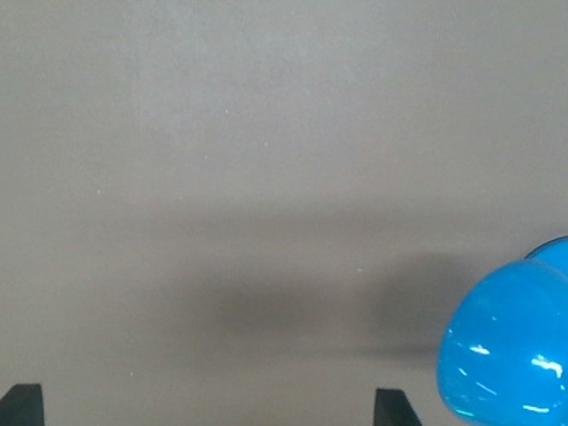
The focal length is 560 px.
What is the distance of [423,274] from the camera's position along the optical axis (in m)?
0.567

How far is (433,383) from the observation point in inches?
23.11

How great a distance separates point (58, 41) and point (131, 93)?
85 mm

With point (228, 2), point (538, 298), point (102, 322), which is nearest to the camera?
point (538, 298)

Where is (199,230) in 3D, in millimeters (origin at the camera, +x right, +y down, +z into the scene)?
(-84, 17, 554)

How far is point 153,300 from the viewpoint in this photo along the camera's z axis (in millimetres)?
565

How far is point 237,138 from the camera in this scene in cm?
54.0

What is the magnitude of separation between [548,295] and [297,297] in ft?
0.876

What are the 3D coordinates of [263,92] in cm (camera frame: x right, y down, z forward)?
(-2.0, -11.5, 53.3)

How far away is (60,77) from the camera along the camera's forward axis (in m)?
0.526

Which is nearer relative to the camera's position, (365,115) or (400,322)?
(365,115)

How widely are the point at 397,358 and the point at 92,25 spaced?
0.445 m

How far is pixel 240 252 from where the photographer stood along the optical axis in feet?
1.833

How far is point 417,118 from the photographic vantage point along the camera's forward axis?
54.1 cm

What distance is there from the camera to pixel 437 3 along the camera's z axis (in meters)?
0.524

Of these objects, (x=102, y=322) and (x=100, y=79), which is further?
(x=102, y=322)

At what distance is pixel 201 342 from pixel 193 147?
198 mm

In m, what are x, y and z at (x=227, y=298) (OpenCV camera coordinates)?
(-0.058, 0.086, 0.566)

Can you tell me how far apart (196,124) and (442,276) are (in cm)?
28.4

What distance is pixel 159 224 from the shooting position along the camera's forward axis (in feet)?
1.811

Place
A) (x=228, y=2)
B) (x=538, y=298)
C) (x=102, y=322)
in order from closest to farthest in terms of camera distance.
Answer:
(x=538, y=298) < (x=228, y=2) < (x=102, y=322)

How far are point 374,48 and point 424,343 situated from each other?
296mm

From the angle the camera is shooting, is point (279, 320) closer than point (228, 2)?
No
